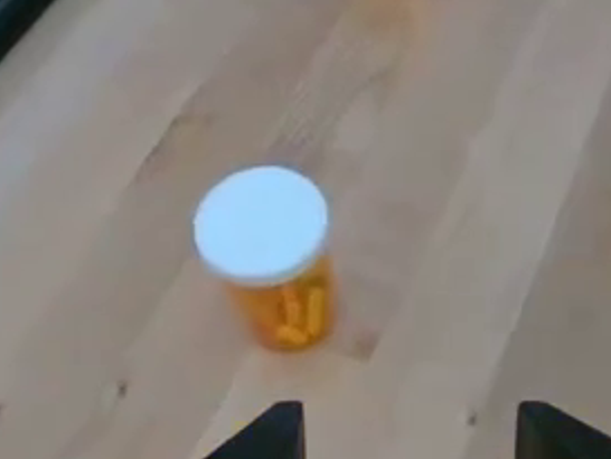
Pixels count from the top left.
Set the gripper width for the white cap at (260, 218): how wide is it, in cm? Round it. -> 4 cm
